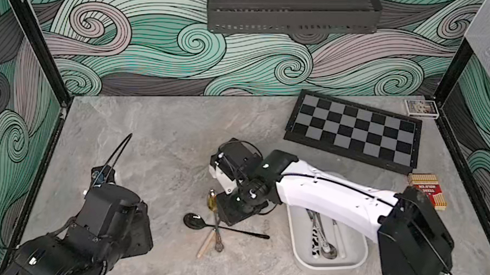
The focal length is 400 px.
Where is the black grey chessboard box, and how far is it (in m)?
(331, 124), 1.124 m
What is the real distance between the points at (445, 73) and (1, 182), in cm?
126.6
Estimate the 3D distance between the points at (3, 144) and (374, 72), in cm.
104.8
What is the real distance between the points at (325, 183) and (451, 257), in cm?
19.6
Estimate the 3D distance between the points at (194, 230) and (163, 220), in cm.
8.4
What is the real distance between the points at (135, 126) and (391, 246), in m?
0.848
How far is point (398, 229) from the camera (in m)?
0.492
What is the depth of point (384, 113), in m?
1.151
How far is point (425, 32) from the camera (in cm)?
110.4
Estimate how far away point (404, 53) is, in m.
1.166
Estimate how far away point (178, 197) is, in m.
1.012
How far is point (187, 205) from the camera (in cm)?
100.1
